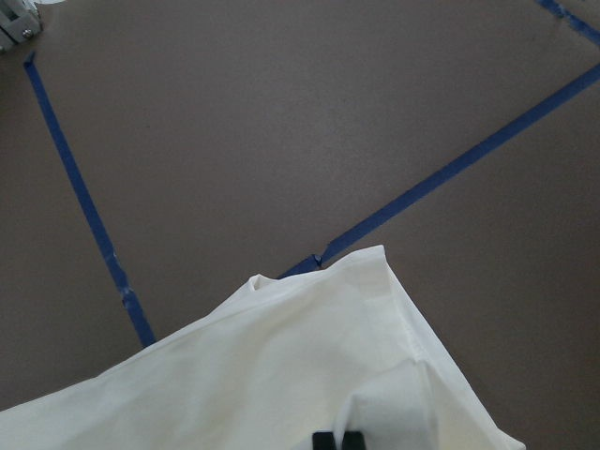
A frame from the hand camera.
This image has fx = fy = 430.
camera to the spot at pixel (287, 406) distance pls
1: 253 millimetres
2: 173 millimetres
3: 118 millimetres
4: 369 millimetres
Answer:
1
Along the viewing direction, how far away is the spot at pixel (426, 46)?
1: 121 millimetres
2: 355 millimetres
3: 608 millimetres
4: 207 millimetres
Answer:
2
Who is nearer to the camera, the spot at pixel (237, 34) or the spot at pixel (504, 218)?
1: the spot at pixel (237, 34)
2: the spot at pixel (504, 218)
Answer:
2
What depth would a depth sensor at the camera report for the spot at pixel (204, 142)?
1: 749 millimetres
2: 169 millimetres
3: 81 millimetres
4: 356 millimetres
Answer:
4
Tell me the distance from the viewpoint to the spot at pixel (153, 189).
1: 158 millimetres
2: 346 millimetres
3: 72 millimetres
Answer:
2
How far does the camera sit from the spot at pixel (241, 196)?
1: 668 millimetres
2: 328 millimetres
3: 1359 millimetres
Answer:
2
